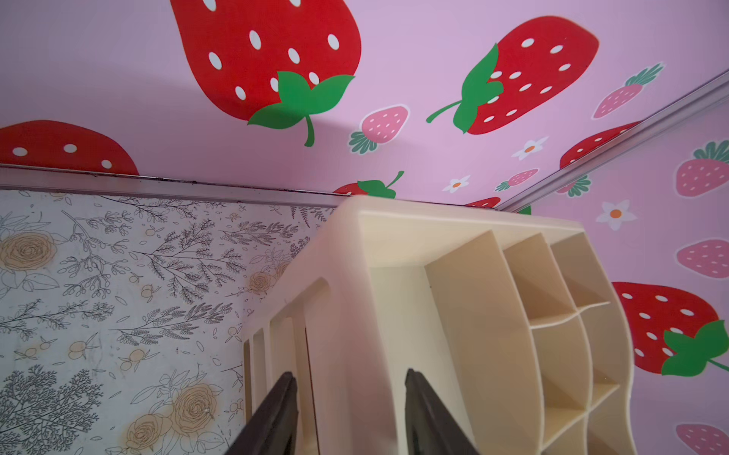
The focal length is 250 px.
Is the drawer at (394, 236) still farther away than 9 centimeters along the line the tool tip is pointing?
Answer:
No
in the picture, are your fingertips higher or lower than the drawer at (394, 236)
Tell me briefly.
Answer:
The fingertips are lower in the picture.
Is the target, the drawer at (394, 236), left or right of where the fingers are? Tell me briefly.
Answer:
To reach the drawer at (394, 236), the hand has to go right.
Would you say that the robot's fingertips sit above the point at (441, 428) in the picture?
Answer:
Yes.
